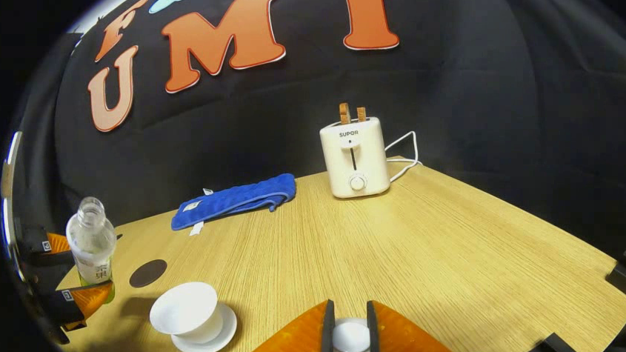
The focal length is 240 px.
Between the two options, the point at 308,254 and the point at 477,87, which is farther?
the point at 477,87

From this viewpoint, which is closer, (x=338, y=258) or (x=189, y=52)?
(x=338, y=258)

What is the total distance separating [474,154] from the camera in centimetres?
65.6

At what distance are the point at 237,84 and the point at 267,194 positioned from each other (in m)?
0.389

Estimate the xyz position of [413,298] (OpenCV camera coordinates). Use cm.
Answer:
(9.5, 13.4, 18.7)

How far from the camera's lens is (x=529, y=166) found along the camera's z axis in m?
0.527

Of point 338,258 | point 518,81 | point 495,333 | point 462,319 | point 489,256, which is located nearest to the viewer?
point 495,333

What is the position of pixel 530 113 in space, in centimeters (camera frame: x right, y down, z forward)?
(66.0, -25.8, 48.5)

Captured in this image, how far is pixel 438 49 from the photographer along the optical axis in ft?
2.038

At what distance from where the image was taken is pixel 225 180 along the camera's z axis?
2.460 feet

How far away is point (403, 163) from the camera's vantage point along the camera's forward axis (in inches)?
27.40

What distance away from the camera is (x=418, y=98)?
2.290 feet

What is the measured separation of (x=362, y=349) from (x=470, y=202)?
0.372 meters

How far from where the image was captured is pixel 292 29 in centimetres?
59.0

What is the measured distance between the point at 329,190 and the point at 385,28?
1.990 ft

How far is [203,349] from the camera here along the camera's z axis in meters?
0.147

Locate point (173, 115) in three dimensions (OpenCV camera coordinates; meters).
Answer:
(-0.448, -0.229, 0.644)

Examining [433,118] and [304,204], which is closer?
[304,204]

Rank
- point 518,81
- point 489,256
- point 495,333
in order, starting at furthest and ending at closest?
point 518,81 → point 489,256 → point 495,333

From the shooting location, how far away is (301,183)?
71.5 centimetres

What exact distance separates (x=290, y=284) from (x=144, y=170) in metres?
0.730

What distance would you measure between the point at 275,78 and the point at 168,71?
1.185 ft

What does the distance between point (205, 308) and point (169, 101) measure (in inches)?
28.01
